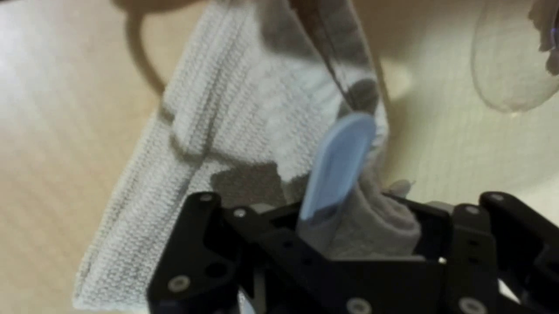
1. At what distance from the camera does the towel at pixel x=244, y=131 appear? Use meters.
0.157 meters
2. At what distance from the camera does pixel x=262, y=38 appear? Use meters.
0.140 meters
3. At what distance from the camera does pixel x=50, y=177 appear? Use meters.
0.141 meters
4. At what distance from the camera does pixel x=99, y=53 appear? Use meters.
0.130 meters
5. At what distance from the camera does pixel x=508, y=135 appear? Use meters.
0.212 meters
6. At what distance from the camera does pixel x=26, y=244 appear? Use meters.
0.151 meters
